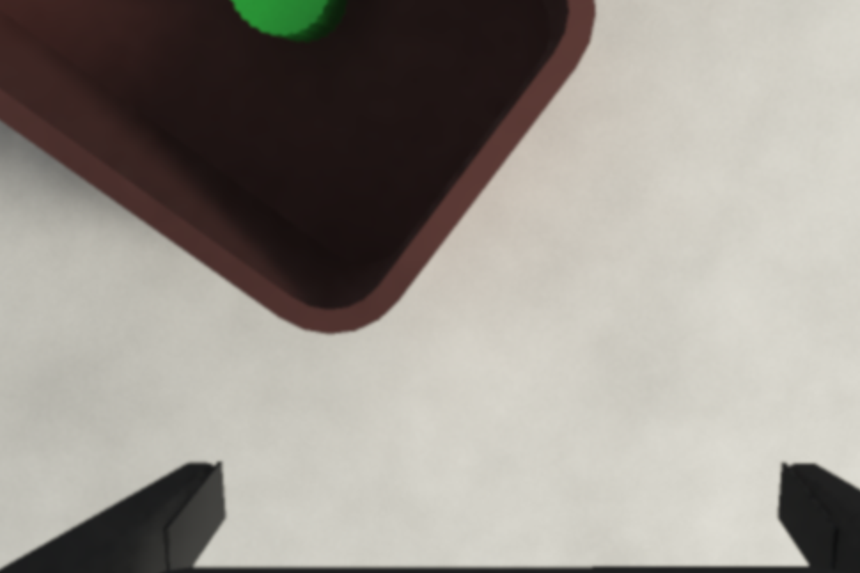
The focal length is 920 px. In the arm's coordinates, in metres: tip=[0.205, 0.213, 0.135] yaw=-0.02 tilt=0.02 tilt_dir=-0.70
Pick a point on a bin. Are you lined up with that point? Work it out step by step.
Bin: pixel (215, 94)
Going straight down, the gripper lands at: (497, 341)
Error right in the picture ≈ -0.069 m
Error up in the picture ≈ 0.065 m
Picture right, in the arm's axes = (cos(yaw), sin(yaw)) = (cos(-0.02), sin(-0.02)) = (1.000, -0.020)
Picture up, in the arm's axes = (-sin(yaw), cos(yaw)) = (0.020, 1.000)
Move = error right * picture right + error up * picture up = -0.069 * (1.000, -0.020) + 0.065 * (0.020, 1.000) = (-0.068, 0.066) m
New position = tip + move = (0.205, 0.213) + (-0.068, 0.066) = (0.137, 0.279) m
Length of the move = sqrt((-0.068)^2 + 0.066^2) = 0.095 m
Lined up (within 0.02 m)? 0.095 >= 0.02, so no
